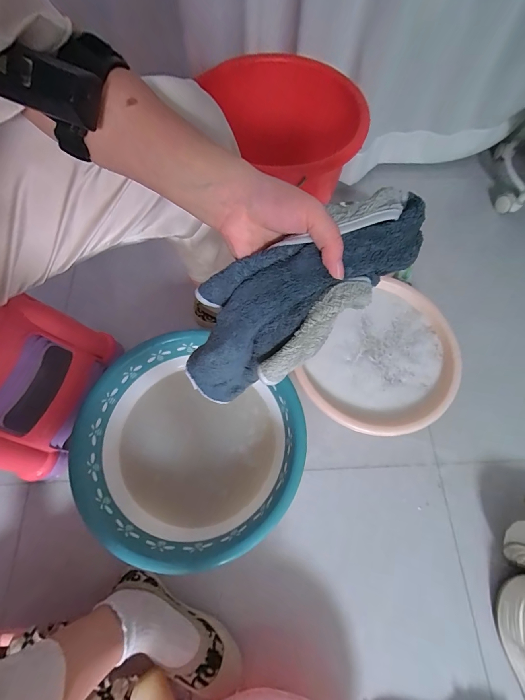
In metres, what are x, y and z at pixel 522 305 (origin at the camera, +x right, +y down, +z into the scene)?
(0.790, -0.135, 0.961)

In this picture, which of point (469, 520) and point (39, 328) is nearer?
point (39, 328)

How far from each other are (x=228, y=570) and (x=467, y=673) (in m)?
0.41

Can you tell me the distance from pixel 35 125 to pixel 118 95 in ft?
0.33

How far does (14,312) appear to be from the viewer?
0.45 metres

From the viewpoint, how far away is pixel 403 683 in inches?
19.93

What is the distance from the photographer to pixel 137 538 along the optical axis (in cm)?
47.6

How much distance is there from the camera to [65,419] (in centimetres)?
58.3

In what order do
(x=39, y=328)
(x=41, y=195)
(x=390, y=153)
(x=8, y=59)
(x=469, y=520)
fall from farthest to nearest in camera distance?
(x=390, y=153) → (x=469, y=520) → (x=39, y=328) → (x=41, y=195) → (x=8, y=59)

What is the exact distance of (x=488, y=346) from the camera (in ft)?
3.26

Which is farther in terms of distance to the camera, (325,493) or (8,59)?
(325,493)

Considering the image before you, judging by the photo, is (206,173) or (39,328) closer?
(206,173)

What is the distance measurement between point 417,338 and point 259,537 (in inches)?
18.58

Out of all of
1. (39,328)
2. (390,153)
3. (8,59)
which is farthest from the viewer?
(390,153)

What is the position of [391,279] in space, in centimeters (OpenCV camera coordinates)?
(27.0, -14.7, 66.0)

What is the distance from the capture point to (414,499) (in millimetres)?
603

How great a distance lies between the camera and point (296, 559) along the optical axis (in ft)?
1.91

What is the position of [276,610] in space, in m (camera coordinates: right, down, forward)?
(0.025, 0.463, 0.561)

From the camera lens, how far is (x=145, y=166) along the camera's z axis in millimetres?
255

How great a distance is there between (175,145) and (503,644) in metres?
0.83

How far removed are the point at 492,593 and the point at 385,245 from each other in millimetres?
652

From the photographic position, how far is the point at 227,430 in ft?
1.98

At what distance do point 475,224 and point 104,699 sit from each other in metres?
1.25
